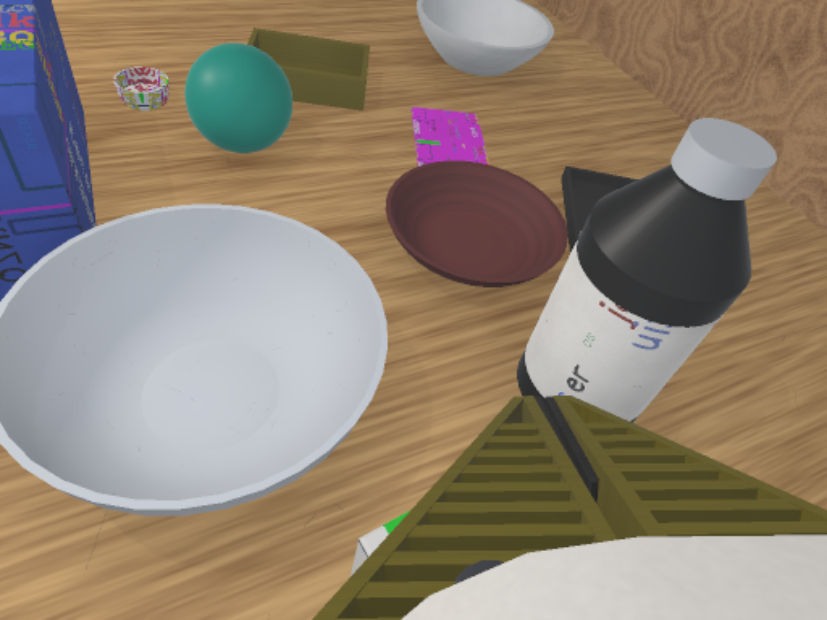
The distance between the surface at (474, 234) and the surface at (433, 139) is 0.110 m.
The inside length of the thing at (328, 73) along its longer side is 0.084 m.
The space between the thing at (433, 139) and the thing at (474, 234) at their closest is 0.027 m.
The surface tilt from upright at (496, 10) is 32°.
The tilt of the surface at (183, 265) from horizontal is 56°.
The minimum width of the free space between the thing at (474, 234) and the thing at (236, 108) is 0.083 m.
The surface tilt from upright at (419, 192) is 44°.
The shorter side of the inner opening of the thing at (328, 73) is 0.050 m.
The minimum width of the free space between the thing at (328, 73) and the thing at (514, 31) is 0.055 m.
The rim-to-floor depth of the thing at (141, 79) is 0.011 m.
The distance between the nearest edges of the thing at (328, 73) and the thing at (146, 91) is 0.050 m.
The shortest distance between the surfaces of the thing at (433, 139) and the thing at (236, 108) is 0.092 m.
